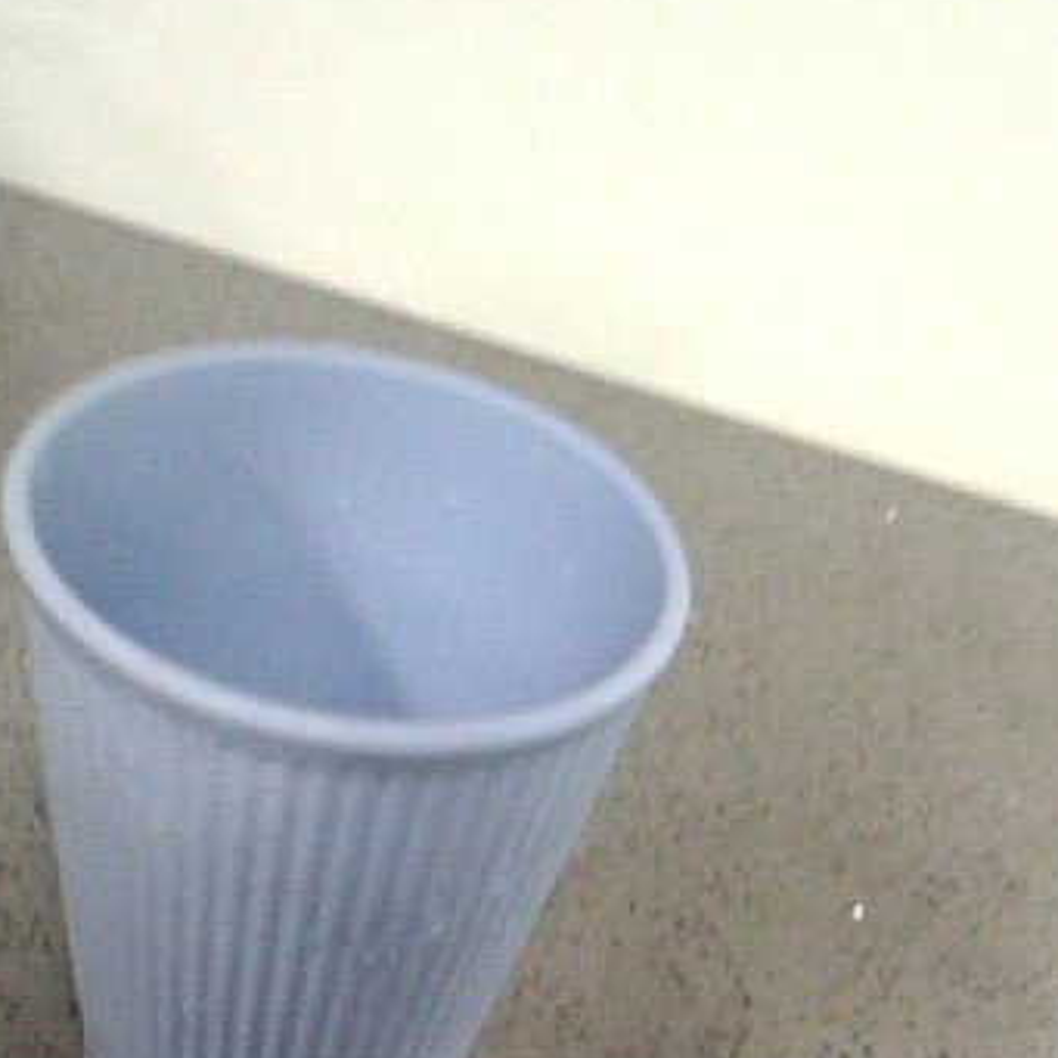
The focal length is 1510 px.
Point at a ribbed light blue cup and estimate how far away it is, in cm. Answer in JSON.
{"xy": [358, 612], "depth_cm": 23.3}
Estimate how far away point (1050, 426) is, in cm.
44.5
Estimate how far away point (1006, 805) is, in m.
0.351
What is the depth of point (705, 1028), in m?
0.278
